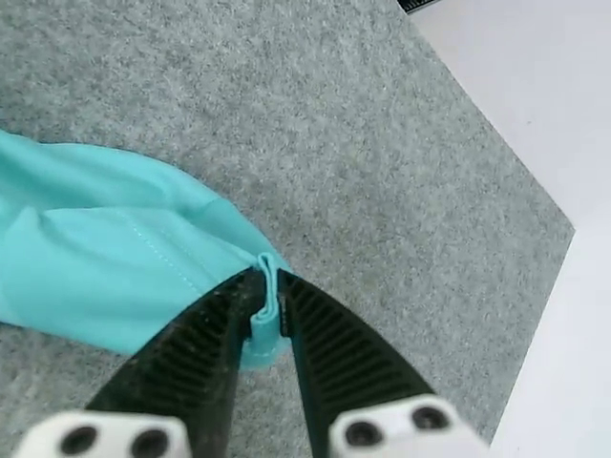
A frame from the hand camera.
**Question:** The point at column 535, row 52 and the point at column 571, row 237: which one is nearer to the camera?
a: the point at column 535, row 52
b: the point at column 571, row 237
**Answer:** b

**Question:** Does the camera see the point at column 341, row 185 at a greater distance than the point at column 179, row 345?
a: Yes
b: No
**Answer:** a

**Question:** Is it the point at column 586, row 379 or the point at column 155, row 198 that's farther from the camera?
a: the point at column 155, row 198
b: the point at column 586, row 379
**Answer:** b

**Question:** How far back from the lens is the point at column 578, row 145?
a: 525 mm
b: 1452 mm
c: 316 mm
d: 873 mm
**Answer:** a

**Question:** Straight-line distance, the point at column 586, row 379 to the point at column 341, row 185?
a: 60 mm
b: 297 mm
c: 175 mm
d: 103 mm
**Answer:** b

